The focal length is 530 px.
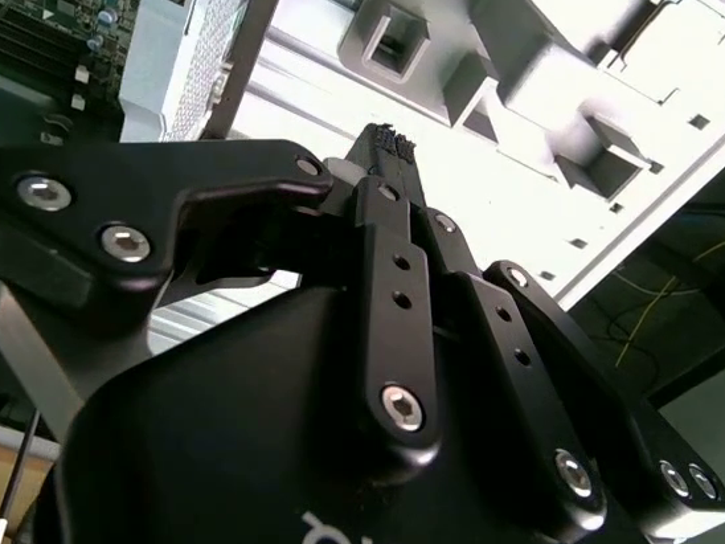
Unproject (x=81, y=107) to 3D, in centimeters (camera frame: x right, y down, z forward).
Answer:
(-17.9, -10.5, 32.2)

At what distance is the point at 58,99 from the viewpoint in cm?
33.2

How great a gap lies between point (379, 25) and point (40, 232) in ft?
0.84

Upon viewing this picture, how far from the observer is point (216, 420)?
0.06m

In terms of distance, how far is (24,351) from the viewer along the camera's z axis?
0.07 meters

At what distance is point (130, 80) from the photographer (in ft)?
0.58

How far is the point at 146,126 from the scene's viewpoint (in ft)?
0.67

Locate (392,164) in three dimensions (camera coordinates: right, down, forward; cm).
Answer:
(0.9, -3.2, 15.5)

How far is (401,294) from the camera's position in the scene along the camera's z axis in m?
0.09

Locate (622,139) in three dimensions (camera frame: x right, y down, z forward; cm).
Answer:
(17.0, -8.7, 34.6)

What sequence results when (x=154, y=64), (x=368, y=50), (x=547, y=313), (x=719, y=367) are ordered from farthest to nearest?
(x=719, y=367) → (x=368, y=50) → (x=154, y=64) → (x=547, y=313)

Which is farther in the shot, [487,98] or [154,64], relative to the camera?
[487,98]

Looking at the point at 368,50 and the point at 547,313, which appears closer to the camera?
the point at 547,313

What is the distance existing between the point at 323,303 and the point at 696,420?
79.22 inches

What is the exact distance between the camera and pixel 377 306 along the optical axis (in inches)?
3.41

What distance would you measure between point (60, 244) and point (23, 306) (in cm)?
1.1

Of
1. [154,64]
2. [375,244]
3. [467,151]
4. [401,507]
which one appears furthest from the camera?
[467,151]

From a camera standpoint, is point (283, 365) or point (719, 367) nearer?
point (283, 365)

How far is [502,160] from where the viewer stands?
38.4 centimetres

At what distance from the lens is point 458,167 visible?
1.270ft

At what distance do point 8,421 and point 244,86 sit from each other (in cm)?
211.8

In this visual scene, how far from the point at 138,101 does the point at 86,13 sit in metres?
0.17

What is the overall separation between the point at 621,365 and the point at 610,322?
0.22m
